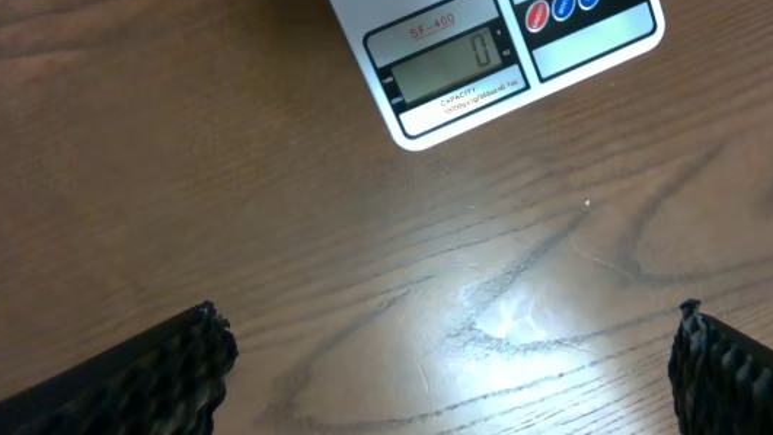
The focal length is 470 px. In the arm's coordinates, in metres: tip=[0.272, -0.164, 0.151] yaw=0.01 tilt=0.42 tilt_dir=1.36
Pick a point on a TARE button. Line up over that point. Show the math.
TARE button: at (562, 5)
Going straight down, the gripper lands at: (425, 222)
Gap right in the image ≈ 0.066 m
Gap up in the image ≈ 0.111 m
Image right, in the arm's axes = (cos(yaw), sin(yaw)) = (cos(0.01), sin(0.01)) = (1.000, 0.010)
Image up, in the arm's axes = (-sin(yaw), cos(yaw)) = (-0.010, 1.000)
Move = gap right × image right + gap up × image up = 0.066 × (1.000, 0.010) + 0.111 × (-0.010, 1.000) = (0.065, 0.112) m
New position = tip + move = (0.272, -0.164) + (0.065, 0.112) = (0.337, -0.052) m
Length of the move = √(0.065² + 0.112²) = 0.129 m
Lined up to begin with (within 0.02 m)? 0.129 ≥ 0.02, so no
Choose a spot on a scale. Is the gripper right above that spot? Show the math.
Scale: at (495, 3)
Going straight down, the gripper lands at: (425, 222)
Gap right in the image ≈ 0.032 m
Gap up in the image ≈ 0.111 m
Image right, in the arm's axes = (cos(yaw), sin(yaw)) = (cos(0.01), sin(0.01)) = (1.000, 0.010)
Image up, in the arm's axes = (-sin(yaw), cos(yaw)) = (-0.010, 1.000)
Move = gap right × image right + gap up × image up = 0.032 × (1.000, 0.010) + 0.111 × (-0.010, 1.000) = (0.031, 0.111) m
New position = tip + move = (0.272, -0.164) + (0.031, 0.111) = (0.303, -0.053) m
Length of the move = √(0.031² + 0.111²) = 0.115 m
Lined up (within 0.02 m)? 0.115 ≥ 0.02, so no
